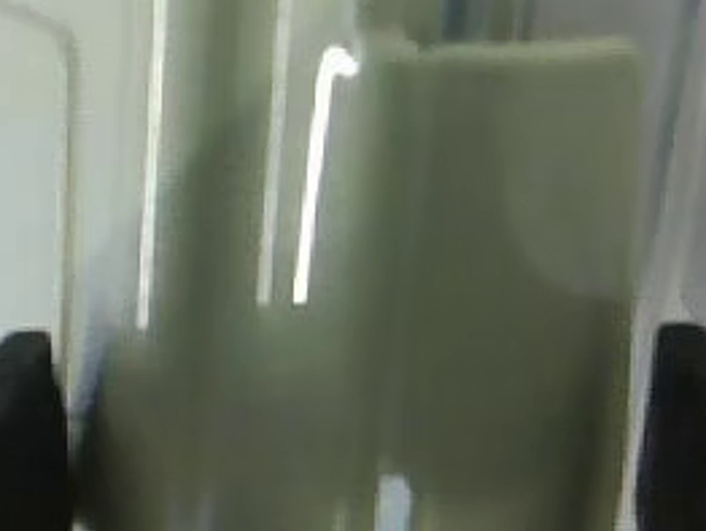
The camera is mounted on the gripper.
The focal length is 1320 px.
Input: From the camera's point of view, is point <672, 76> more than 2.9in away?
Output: yes
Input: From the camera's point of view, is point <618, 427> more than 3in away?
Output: yes
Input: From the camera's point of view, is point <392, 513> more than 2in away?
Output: yes
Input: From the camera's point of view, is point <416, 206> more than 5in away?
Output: no
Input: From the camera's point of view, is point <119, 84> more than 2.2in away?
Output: yes
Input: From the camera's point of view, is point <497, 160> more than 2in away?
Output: yes
